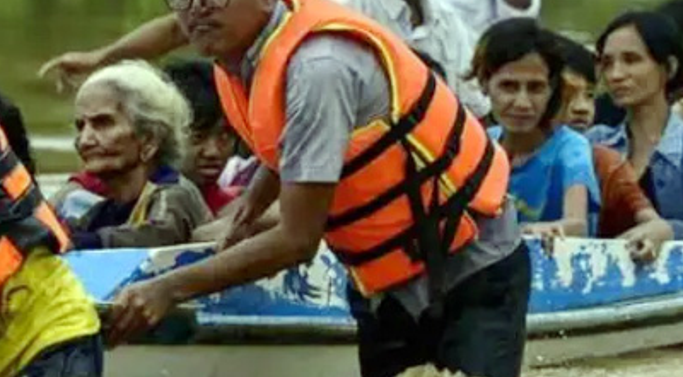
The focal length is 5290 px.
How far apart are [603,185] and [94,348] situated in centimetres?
566

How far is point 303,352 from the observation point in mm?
13892

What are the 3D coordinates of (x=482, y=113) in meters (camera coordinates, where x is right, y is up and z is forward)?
(0.48, 0.25, 17.94)

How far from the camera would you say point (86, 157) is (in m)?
13.8

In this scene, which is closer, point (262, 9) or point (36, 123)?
point (262, 9)

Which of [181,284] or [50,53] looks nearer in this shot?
[181,284]

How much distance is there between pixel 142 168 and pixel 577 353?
2648 mm

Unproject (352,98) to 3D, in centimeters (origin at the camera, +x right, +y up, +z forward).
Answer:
(2, 20, 1144)

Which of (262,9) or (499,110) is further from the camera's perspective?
(499,110)

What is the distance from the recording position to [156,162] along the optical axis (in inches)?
549

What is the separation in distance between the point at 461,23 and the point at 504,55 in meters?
3.97

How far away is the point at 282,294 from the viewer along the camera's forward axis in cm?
1380

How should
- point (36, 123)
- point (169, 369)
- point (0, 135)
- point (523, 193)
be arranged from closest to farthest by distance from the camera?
1. point (0, 135)
2. point (169, 369)
3. point (523, 193)
4. point (36, 123)

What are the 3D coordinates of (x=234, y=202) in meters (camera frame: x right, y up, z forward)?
(-0.30, -0.04, 15.12)

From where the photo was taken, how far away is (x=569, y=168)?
51.2 ft

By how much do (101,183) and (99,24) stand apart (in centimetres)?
3367

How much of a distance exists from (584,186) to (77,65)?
1551mm

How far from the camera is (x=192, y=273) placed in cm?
1154

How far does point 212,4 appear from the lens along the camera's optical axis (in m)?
11.4

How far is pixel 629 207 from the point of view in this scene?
16545 mm

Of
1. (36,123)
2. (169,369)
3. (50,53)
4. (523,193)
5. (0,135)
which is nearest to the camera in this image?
(0,135)

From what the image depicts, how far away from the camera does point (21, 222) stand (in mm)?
10813

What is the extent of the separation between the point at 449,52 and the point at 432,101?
6338mm
